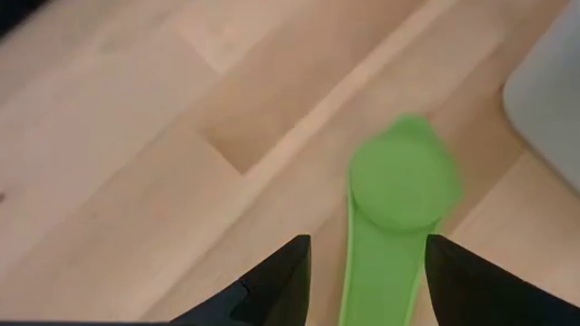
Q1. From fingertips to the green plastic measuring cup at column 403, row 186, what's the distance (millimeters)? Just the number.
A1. 66

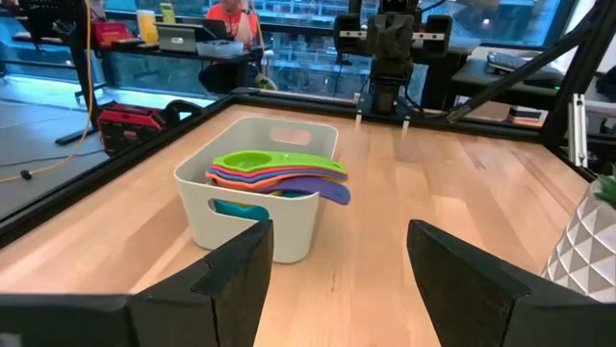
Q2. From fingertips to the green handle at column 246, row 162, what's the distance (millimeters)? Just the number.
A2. 213

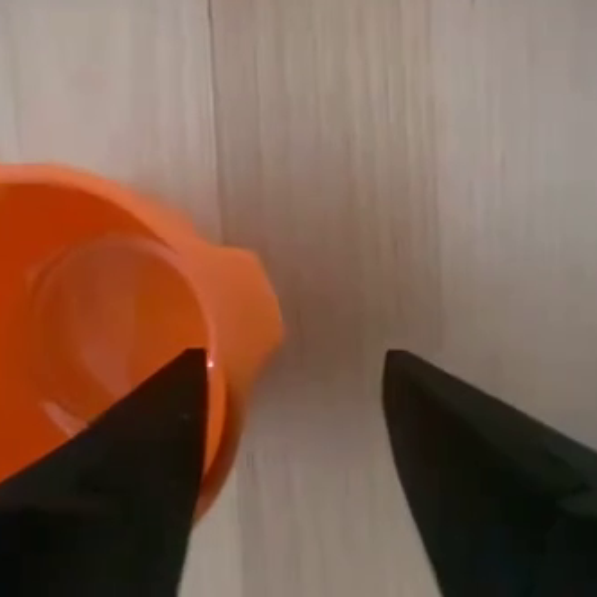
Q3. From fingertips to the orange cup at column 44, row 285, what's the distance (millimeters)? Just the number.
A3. 64

